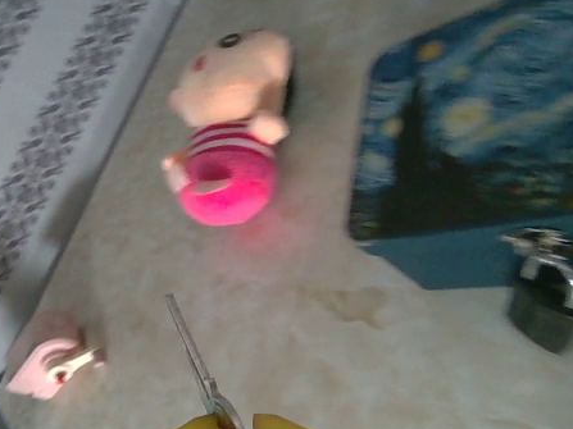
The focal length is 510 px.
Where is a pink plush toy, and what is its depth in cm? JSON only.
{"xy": [231, 95], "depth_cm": 41.6}
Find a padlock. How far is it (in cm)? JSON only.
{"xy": [548, 306], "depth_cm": 22.3}
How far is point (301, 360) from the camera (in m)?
0.35
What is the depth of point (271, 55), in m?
0.41
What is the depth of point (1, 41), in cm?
69.9
